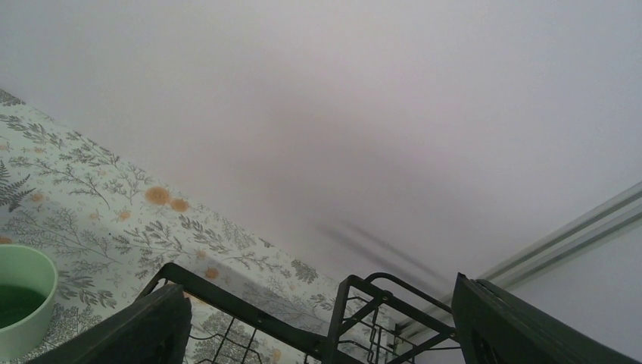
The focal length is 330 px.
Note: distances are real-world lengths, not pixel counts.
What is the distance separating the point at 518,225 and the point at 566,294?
0.336 ft

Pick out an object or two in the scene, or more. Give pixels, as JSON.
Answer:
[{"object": "black dish rack", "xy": [356, 311]}]

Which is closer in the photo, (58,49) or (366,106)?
(366,106)

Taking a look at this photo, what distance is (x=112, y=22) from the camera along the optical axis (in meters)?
0.437

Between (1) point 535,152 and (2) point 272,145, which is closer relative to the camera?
(1) point 535,152

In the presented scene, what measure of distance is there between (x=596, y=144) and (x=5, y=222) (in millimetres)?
759

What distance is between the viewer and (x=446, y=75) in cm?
36.8

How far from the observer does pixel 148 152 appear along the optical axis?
569mm

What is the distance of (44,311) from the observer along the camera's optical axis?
1.023 ft

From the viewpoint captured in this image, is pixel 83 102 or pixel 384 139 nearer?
pixel 384 139

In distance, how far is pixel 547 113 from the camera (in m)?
0.364

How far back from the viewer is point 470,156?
0.418 m

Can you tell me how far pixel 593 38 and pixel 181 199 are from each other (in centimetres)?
62.1

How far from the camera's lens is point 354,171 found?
0.480 metres

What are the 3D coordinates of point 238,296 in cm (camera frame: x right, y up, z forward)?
(-13.9, -18.3, 53.4)

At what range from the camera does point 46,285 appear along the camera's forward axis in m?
0.348

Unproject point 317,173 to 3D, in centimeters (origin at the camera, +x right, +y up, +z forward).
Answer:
(-0.7, 1.8, 50.0)

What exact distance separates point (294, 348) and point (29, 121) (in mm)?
587
